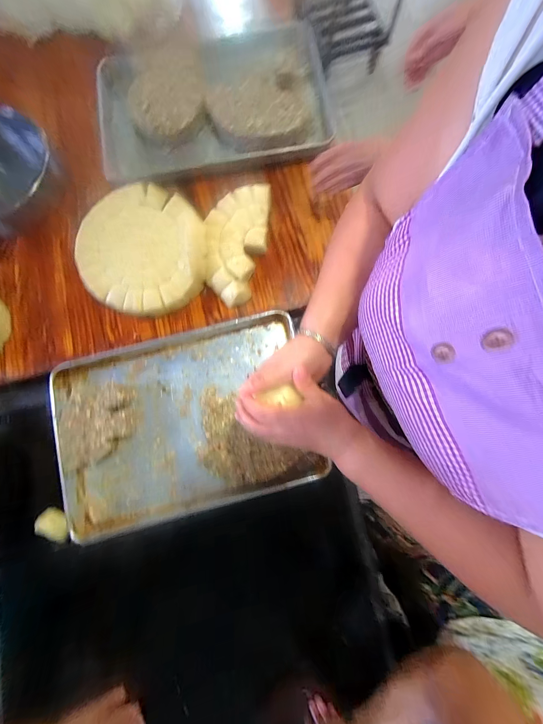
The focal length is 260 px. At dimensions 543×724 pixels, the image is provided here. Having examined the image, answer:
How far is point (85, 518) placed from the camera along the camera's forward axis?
1.917 feet

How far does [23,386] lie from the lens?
2.130 ft

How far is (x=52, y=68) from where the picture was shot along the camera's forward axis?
805 mm

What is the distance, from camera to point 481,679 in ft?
1.15

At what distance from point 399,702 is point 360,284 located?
2.082 ft

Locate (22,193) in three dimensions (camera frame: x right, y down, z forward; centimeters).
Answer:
(-76.8, -51.9, 78.8)

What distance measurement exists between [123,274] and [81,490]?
1.736 ft

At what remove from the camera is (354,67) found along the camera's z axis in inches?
61.62

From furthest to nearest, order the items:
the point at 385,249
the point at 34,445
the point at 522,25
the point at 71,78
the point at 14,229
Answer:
the point at 71,78 > the point at 34,445 > the point at 14,229 > the point at 385,249 > the point at 522,25

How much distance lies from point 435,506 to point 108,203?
2.852ft

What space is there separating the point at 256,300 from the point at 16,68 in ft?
3.49

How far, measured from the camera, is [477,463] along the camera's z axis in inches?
7.92

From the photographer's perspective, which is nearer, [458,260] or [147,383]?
[458,260]

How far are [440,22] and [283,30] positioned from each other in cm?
41.0

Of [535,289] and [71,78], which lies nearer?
[535,289]

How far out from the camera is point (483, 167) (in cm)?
16.3

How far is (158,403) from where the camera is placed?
0.65 meters

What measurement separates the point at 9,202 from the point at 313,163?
91.0cm

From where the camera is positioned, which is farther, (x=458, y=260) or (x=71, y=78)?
(x=71, y=78)

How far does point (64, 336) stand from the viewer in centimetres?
64.1

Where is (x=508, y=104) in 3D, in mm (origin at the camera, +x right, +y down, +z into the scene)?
(134, -146, 144)

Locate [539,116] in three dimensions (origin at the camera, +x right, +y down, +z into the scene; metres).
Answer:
(0.143, -0.131, 0.136)

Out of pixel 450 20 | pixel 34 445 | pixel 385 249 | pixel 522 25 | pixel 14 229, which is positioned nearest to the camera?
pixel 522 25
